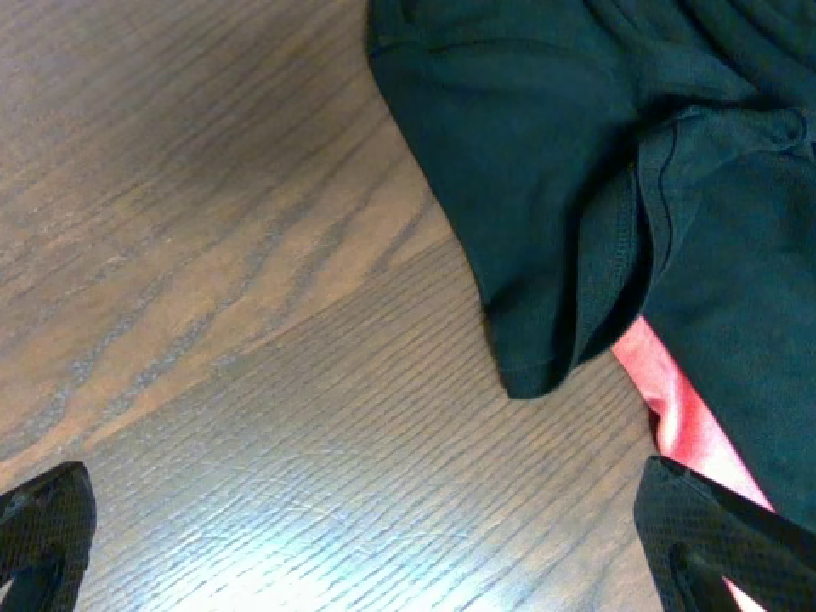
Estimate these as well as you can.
Where do I need to move, side to side and up and down, to be pointing at the black garment at <658, 143>? I need it in m. A rough figure will do.
=> That's 0.13 meters right and 0.04 meters up.
Forward distance along the approach axis, fingertips to the black garment at <658, 143>? I need it in m. A rough figure will do.
=> Estimated 0.17 meters.
